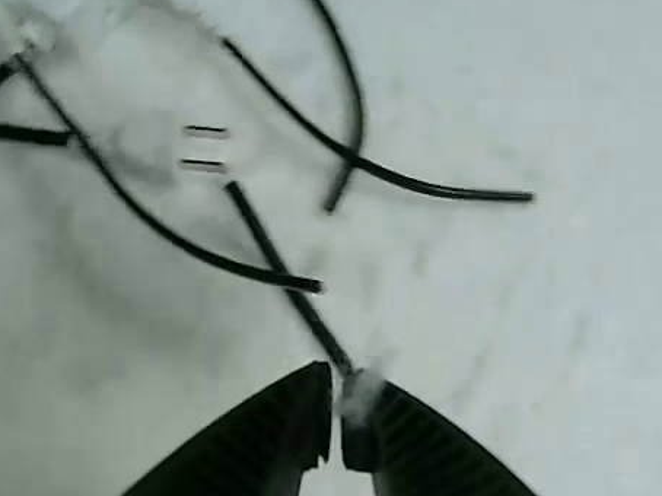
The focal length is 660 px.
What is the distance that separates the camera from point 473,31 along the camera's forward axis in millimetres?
247

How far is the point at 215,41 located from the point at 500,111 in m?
0.10

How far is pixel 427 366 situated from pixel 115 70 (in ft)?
0.49

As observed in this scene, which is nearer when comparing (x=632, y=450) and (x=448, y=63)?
(x=632, y=450)

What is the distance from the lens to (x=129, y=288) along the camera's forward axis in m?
0.22

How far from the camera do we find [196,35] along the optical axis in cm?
24.4

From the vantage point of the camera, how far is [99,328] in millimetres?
214

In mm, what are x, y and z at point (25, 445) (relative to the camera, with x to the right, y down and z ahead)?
(-92, 60, 203)

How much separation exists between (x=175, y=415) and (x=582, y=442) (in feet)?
0.43

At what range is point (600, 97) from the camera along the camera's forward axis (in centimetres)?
24.0

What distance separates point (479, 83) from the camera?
241 mm

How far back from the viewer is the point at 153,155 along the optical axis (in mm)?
231

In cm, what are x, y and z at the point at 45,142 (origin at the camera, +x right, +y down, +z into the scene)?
(-9.5, -3.5, 23.0)

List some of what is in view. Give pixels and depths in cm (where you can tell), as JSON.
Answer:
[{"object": "black cord", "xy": [264, 241]}, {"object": "two-prong plug", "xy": [200, 148], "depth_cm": 23.2}]

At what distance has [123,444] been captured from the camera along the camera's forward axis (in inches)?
8.02

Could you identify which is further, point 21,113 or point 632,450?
point 21,113

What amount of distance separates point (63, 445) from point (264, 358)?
0.07 meters
